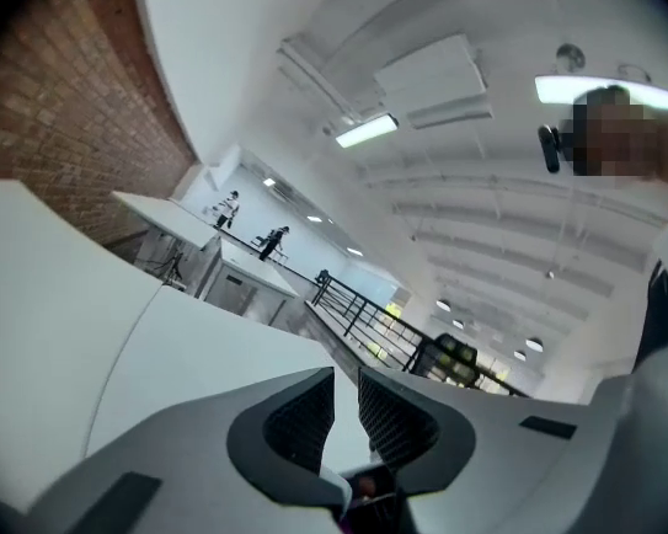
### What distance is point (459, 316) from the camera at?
approximately 16.6 ft

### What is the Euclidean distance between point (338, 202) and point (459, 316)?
approximately 16.4 ft

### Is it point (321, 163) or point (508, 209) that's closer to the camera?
point (508, 209)

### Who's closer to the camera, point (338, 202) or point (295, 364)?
point (295, 364)

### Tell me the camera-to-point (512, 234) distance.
approximately 9.3 ft

